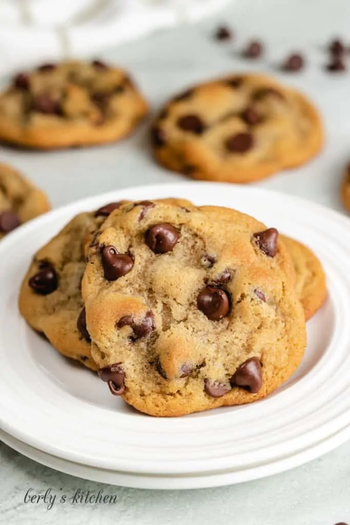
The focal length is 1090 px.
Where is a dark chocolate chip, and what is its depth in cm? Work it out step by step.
Location: (83, 325)
Edges: (81, 310), (87, 342)
Size in the image = √((87 - 81)² + (342 - 310)²) = 33 px
Actual size ≈ 1.1 cm
Distance = focal length · actual size / size in the image = 1090 · 1.1 / 33 = 36.3 cm
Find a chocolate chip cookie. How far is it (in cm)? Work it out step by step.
Location: (189, 310)
Edges: (88, 249), (291, 372)
Size in the image = √((291 - 88)² + (372 - 249)²) = 237 px
Actual size ≈ 7.8 cm
Distance = focal length · actual size / size in the image = 1090 · 7.8 / 237 = 35.9 cm
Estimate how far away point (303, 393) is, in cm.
35.3
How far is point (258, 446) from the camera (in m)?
0.331
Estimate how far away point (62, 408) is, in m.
0.352
